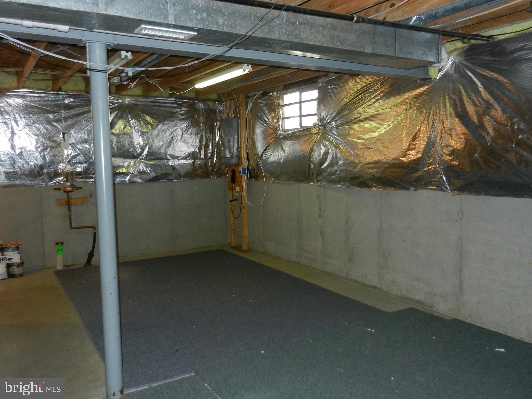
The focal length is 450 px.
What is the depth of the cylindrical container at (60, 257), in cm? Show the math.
Endpoints: (59, 241), (59, 269)
Real size ≈ 38.3 cm
Size in the image = 269 − 241 = 28 px
Depth = focal length × real size ÷ size in the image = 450 × 38.3 ÷ 28 = 615.5 cm
